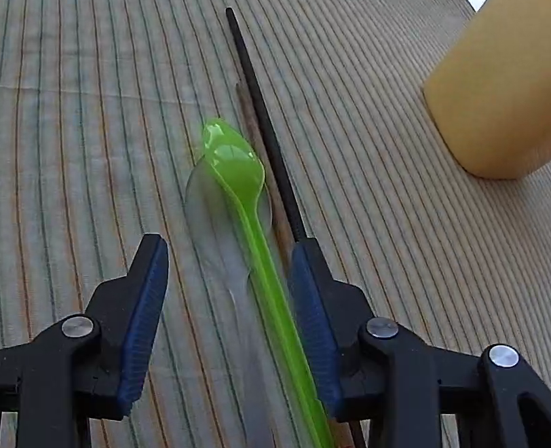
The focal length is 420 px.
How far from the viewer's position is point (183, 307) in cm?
14.6

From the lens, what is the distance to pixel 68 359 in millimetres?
69

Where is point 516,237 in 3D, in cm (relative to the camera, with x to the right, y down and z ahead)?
(17.4, 1.7, 26.9)

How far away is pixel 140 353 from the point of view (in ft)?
0.27

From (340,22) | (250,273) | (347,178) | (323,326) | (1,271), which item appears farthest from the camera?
(340,22)

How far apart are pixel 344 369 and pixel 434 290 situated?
0.15 metres

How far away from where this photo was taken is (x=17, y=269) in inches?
4.78

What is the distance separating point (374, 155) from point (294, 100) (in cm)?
5.5

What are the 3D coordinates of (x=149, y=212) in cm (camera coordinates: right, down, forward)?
(-4.8, -0.4, 15.5)

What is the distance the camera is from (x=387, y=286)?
194 mm

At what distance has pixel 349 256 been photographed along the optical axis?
0.19 metres

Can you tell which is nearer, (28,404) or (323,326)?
(28,404)

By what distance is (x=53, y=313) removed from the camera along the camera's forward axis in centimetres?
12.2

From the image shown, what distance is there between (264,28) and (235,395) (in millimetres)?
207

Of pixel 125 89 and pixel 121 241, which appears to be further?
pixel 125 89

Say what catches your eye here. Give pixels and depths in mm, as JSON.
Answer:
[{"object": "translucent green plastic spoon", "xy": [265, 257], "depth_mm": 161}]

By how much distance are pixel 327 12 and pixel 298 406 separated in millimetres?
264

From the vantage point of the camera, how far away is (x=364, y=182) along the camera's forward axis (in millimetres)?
217
